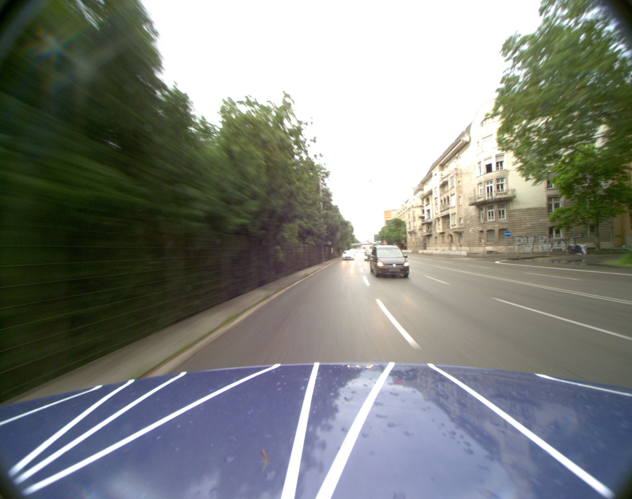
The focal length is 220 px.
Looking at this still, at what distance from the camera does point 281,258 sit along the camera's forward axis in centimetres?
1220

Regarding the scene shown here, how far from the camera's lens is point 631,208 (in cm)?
2361

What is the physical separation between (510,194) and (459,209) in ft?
26.9

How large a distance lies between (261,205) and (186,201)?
3.90m

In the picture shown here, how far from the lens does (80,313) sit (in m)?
3.49

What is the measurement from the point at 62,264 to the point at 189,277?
3223mm

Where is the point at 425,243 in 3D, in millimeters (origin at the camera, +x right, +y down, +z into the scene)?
(30578, -2508, 62746)

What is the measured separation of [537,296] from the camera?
7.44 metres

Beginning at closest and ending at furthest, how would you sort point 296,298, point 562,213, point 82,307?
point 82,307
point 296,298
point 562,213

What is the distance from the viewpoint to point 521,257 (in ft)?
80.6

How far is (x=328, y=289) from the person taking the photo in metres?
9.45

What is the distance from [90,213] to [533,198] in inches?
1651

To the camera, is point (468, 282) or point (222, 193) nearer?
point (222, 193)

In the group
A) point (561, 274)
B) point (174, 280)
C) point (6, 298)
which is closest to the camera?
point (6, 298)

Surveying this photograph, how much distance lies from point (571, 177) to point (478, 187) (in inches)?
386

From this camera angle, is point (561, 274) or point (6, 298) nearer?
point (6, 298)

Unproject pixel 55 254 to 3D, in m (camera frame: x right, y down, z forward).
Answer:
(-3.40, 0.04, 2.89)

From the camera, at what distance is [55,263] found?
320cm

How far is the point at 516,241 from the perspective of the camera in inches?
1189

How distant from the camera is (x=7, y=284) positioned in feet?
7.66

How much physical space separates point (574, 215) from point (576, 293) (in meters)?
28.7

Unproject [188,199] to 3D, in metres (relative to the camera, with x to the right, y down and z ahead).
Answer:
(-2.08, -0.85, 3.59)

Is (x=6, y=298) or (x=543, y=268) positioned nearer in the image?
(x=6, y=298)
